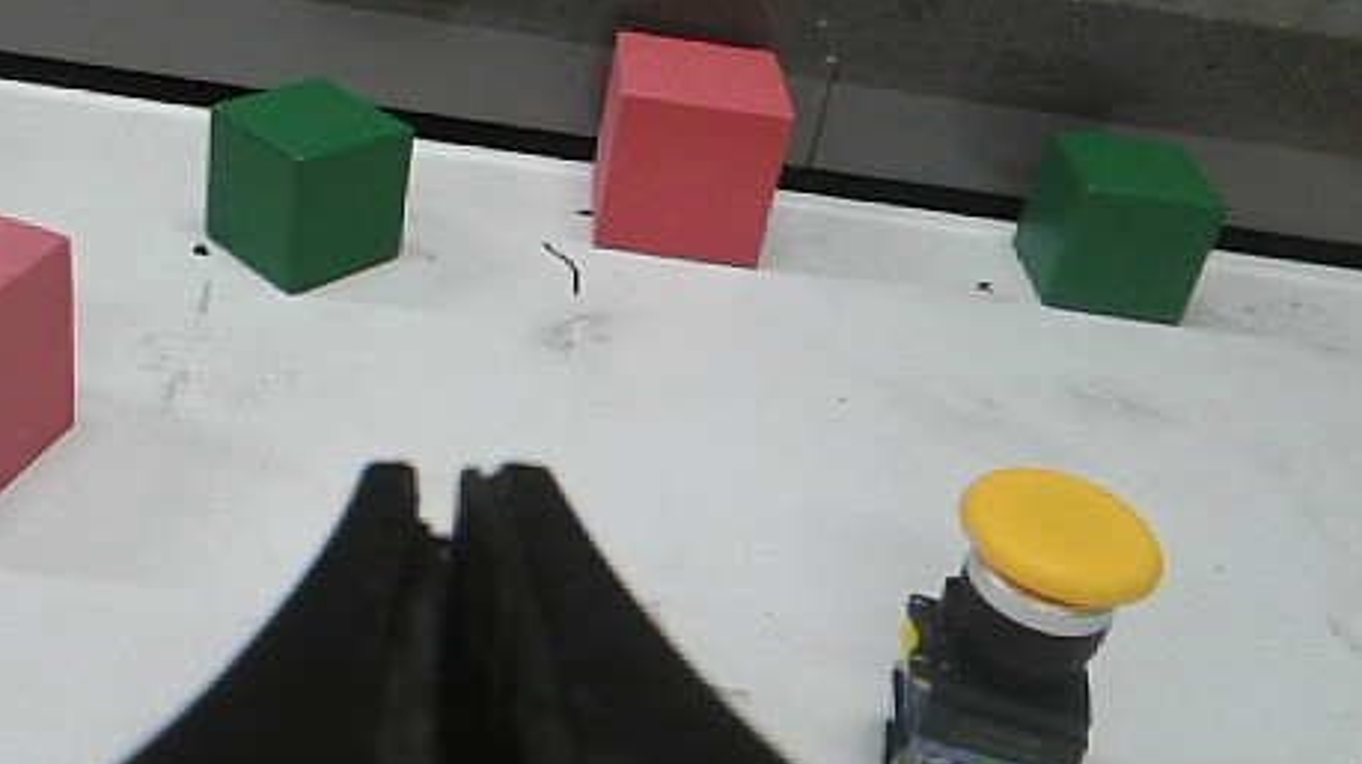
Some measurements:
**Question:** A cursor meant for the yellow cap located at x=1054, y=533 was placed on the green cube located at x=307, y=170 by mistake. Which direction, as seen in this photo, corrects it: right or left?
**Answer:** right

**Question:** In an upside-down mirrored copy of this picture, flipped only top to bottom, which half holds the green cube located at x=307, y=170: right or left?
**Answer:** left

